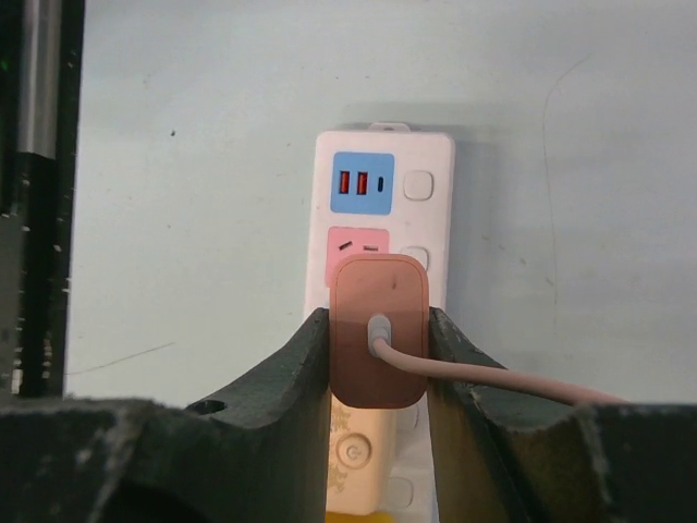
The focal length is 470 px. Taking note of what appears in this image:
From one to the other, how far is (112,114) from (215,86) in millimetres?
72

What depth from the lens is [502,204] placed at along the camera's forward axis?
27.8 centimetres

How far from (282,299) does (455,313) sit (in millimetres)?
107

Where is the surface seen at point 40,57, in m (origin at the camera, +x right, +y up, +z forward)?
(-0.204, 0.136, 0.325)

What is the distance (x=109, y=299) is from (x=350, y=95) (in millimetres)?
203

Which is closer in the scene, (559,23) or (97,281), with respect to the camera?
(559,23)

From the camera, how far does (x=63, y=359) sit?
0.320 meters

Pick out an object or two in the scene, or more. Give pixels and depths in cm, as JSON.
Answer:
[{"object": "white power strip", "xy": [428, 153], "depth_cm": 25.6}, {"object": "pink socket", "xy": [356, 242], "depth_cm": 26.0}]

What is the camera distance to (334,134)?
0.868 feet

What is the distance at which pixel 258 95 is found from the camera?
0.998 ft

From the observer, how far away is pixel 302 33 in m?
0.302

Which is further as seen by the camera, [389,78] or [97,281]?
[97,281]

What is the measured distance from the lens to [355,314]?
0.413 ft

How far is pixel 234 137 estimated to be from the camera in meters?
0.306

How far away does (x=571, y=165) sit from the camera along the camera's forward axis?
0.895ft

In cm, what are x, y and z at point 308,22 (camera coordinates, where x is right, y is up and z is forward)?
(-2.5, 15.3, 30.1)

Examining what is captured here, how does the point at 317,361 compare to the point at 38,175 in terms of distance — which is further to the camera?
the point at 38,175

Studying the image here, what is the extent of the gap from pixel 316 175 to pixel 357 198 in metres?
0.027
